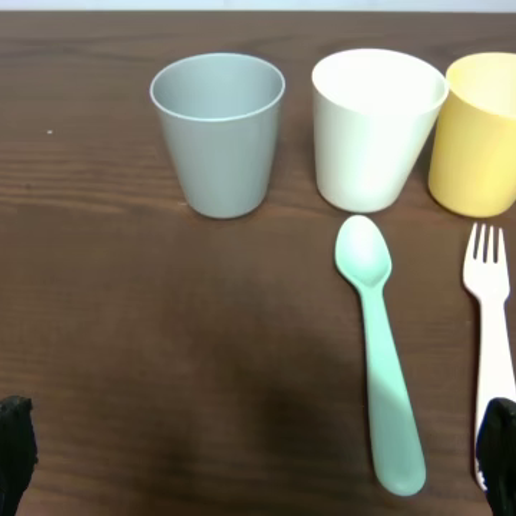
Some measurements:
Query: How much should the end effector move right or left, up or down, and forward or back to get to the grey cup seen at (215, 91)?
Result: 0.022 m to the left, then 0.037 m up, then 0.248 m forward
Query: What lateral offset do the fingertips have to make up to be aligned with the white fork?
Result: 0.140 m to the right
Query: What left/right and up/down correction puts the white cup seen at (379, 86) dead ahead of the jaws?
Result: 0.085 m to the right, then 0.040 m up
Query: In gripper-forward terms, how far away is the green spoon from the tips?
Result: about 0.184 m
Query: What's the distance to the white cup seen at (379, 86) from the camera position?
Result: about 0.304 m
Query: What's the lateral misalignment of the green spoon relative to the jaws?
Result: 0.069 m to the right
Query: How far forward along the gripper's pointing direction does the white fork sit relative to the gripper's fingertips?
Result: about 0.175 m
